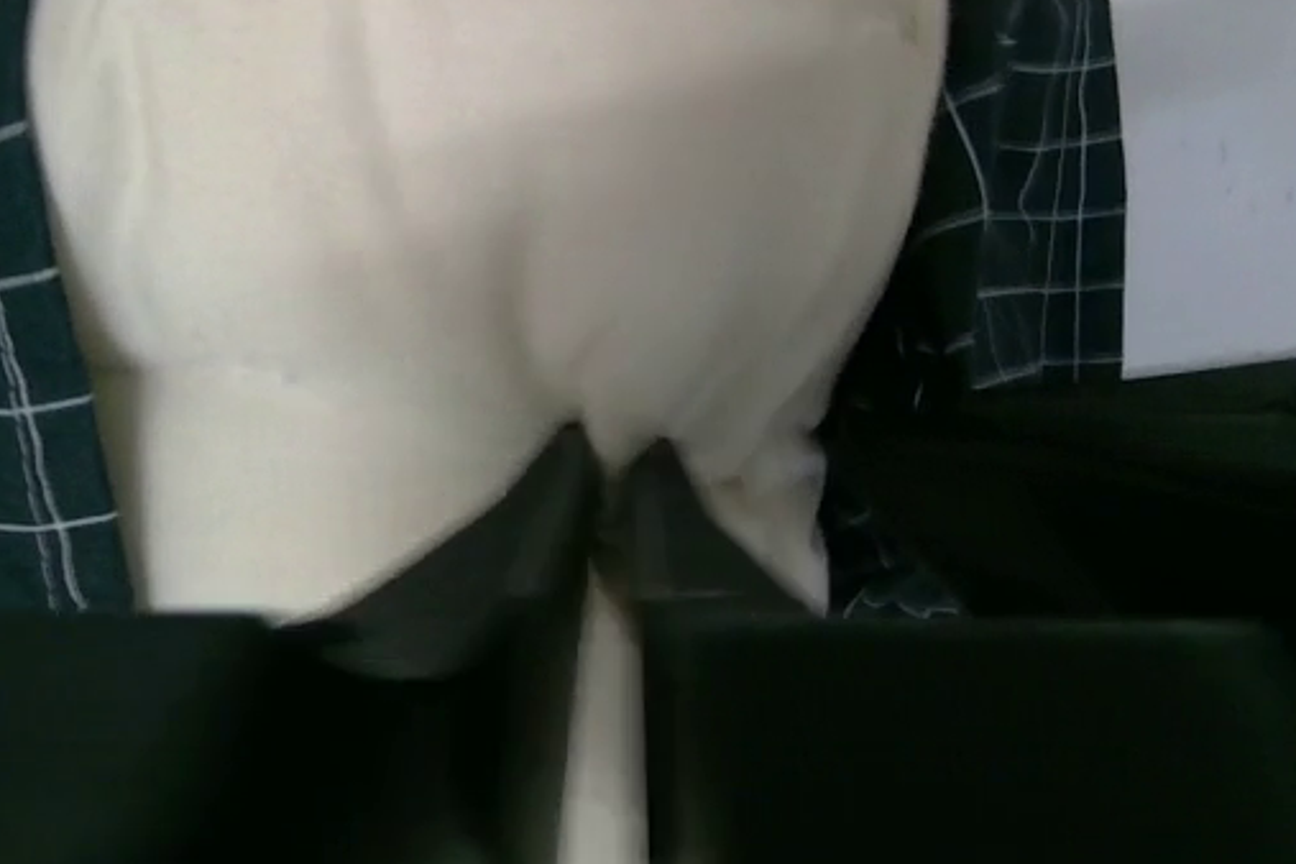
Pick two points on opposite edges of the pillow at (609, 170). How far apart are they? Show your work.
Physical span ≈ 11.1 cm
Edges: (46, 181), (922, 164)
Apparent span = √((922 − 46)² + (181 − 164)²) = 876 px
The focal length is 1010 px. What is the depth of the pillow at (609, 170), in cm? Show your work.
Distance from the camera = focal length × physical span / apparent span = 1010 × 11.1 / 876 = 12.8 cm
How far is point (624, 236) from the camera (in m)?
0.12
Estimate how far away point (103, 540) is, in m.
0.14
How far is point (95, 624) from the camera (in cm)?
3.4
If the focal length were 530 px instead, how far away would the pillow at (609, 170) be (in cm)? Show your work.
Distance from the camera = focal length × physical span / apparent span = 530 × 11.1 / 876 = 6.7 cm
